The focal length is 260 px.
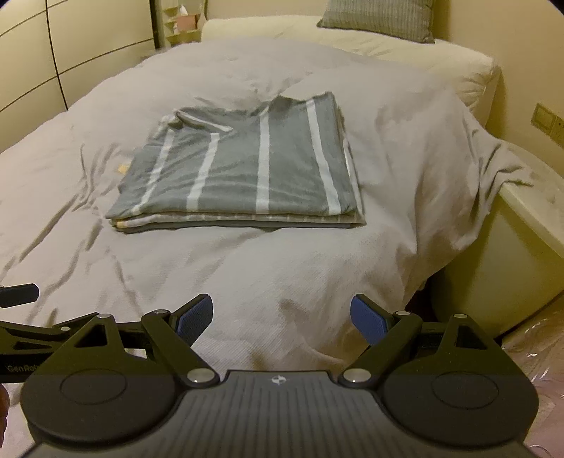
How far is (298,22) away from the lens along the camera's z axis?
750mm

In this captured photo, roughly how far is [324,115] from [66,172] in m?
0.532

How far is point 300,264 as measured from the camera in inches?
9.69

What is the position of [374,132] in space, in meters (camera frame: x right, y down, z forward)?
(0.149, -0.163, 0.359)

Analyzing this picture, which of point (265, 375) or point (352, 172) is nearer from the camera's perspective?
point (265, 375)

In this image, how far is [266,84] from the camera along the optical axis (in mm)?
529

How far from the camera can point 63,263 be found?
25.7 centimetres

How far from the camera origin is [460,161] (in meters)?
0.396

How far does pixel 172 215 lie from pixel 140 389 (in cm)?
26.7

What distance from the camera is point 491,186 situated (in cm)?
41.4

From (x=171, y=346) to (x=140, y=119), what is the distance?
1.822 ft

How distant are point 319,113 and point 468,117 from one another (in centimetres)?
43.2

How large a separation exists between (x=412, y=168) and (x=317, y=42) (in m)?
0.689

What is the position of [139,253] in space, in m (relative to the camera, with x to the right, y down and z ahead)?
(-0.157, 0.016, 0.269)

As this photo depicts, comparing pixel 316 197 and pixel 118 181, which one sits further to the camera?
pixel 118 181

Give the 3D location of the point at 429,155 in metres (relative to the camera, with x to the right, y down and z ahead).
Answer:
(0.245, -0.135, 0.355)

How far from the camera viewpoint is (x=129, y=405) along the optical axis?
40mm

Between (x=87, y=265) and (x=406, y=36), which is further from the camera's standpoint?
(x=406, y=36)

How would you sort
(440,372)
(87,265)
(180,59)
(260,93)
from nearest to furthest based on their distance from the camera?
(440,372) < (87,265) < (260,93) < (180,59)

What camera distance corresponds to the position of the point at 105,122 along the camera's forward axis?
501 mm

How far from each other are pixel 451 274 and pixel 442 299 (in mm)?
118

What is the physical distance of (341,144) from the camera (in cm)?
33.8

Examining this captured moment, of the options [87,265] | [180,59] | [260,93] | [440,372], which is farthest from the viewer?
[180,59]
